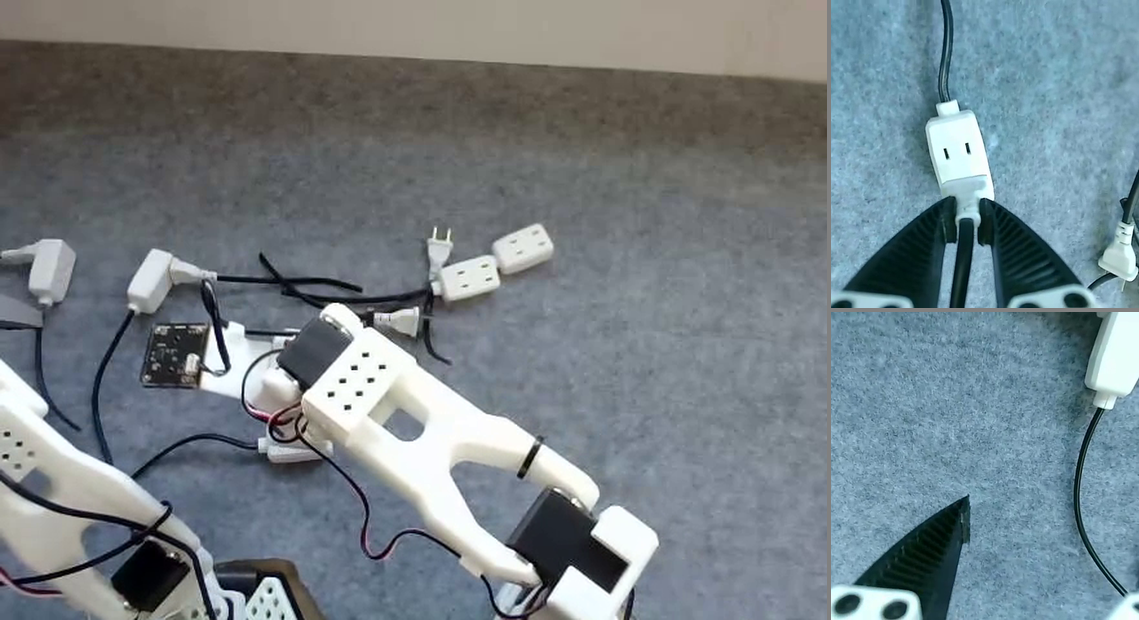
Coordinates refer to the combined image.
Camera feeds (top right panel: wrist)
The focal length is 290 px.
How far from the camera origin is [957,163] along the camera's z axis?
0.157m

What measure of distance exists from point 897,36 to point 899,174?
3.05 inches

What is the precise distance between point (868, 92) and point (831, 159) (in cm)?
4.4

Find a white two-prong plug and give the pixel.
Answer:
[967,191]

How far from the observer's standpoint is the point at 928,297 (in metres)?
0.081

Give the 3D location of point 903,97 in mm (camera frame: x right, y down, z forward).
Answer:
(-45, -32, 163)

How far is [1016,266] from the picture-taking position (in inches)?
3.53

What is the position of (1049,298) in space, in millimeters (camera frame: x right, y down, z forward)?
(17, 39, 78)

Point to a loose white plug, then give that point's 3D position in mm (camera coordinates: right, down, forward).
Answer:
(1118, 257), at (88, 69, 192)

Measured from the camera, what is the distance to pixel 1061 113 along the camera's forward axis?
0.572ft

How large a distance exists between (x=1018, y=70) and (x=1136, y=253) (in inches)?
6.15

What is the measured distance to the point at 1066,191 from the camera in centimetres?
19.0

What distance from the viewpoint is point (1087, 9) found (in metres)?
0.160

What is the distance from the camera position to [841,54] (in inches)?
6.05

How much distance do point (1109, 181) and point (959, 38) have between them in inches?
5.13

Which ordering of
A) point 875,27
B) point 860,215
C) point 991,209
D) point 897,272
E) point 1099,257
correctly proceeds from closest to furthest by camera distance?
point 897,272, point 991,209, point 875,27, point 860,215, point 1099,257

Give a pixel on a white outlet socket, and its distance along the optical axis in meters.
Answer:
(959, 151), 0.156 meters

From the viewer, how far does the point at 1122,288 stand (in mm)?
217

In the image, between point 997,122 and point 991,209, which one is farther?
point 997,122

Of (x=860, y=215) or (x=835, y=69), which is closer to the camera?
(x=835, y=69)
